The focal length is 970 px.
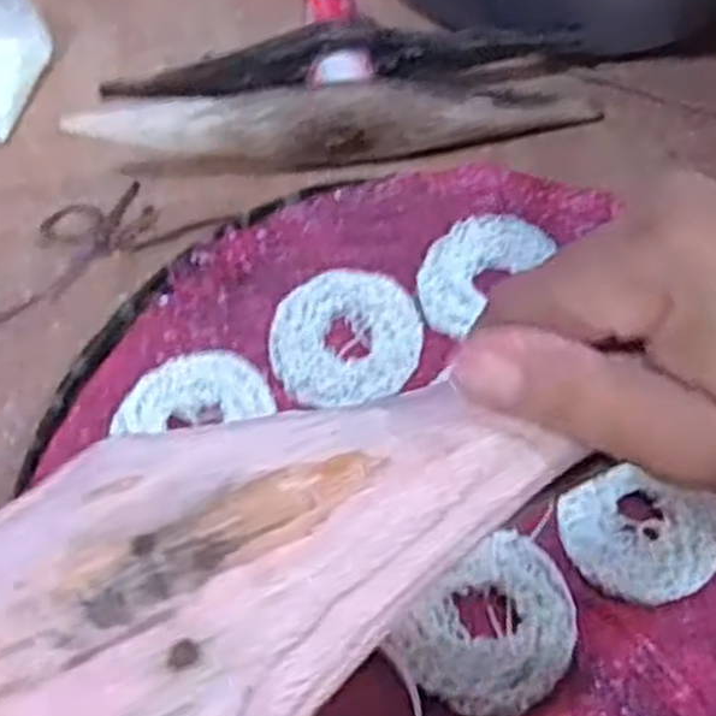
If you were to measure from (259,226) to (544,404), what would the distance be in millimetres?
377

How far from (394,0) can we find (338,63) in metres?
0.139

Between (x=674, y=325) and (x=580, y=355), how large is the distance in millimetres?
22

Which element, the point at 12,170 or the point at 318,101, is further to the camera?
the point at 12,170

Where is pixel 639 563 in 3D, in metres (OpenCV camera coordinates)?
(0.130, 0.093, 0.453)

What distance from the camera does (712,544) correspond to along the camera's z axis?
454mm

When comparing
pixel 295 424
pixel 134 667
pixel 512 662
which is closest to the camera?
pixel 134 667

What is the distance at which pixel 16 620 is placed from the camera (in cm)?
19.1

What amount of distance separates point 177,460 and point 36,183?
45.3 cm

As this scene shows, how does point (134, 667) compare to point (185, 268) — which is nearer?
point (134, 667)

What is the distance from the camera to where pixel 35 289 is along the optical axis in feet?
1.883

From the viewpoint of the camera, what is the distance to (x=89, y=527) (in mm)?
200

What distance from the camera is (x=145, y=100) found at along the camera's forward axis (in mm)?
571

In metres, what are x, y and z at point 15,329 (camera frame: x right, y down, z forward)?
(-0.190, -0.019, 0.563)

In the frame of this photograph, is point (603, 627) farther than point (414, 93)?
No

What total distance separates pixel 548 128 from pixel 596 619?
299 millimetres

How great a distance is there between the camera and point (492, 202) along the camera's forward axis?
0.557m

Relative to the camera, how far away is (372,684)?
45.4 centimetres

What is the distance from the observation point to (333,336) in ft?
1.728

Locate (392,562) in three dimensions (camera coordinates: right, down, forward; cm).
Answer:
(0.8, 4.0, 20.5)

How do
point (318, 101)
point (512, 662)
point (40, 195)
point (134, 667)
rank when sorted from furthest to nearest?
point (40, 195) > point (318, 101) > point (512, 662) > point (134, 667)

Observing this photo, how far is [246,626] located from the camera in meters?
0.194

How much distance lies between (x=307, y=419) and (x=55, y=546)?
54 mm
